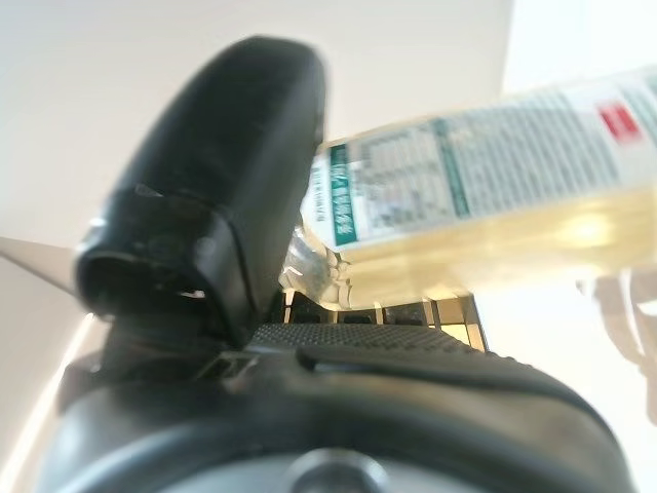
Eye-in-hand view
### Does the surface at x=248, y=445 sit beyond the 0.06 m mark from the camera? Reply YES or NO.
NO

